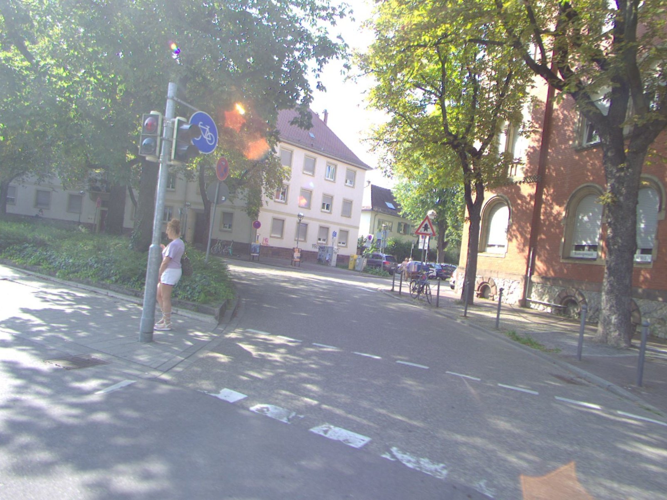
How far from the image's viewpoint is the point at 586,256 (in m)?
14.6

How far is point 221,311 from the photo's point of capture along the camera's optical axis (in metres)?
7.82

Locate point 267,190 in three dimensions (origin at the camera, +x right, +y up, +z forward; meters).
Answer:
(-4.69, 4.09, 29.90)

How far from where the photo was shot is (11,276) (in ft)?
31.3

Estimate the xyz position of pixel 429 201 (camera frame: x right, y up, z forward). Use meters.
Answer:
(10.18, 4.98, 43.21)

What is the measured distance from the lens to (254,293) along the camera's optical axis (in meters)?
12.4

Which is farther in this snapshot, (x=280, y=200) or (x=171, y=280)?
(x=280, y=200)

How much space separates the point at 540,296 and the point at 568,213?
3.28m

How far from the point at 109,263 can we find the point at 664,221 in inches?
592

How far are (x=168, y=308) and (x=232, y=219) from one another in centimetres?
3132

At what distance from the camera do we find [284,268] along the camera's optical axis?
25569mm

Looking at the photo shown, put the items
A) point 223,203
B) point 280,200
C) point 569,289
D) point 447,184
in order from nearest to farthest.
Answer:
1. point 223,203
2. point 569,289
3. point 447,184
4. point 280,200

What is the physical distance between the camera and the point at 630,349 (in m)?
8.77

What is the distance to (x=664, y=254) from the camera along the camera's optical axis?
11565 mm

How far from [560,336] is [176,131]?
373 inches

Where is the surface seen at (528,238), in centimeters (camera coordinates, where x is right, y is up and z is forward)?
(816, 46, 1688)

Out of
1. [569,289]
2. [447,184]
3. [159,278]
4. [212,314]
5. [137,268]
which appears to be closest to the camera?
[159,278]

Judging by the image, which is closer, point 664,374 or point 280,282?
point 664,374

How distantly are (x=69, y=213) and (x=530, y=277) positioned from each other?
41.5 metres

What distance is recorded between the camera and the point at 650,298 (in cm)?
1174

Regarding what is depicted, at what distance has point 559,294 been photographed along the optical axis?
49.8 ft

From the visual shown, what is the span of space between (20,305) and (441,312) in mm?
10278

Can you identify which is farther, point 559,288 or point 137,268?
point 559,288
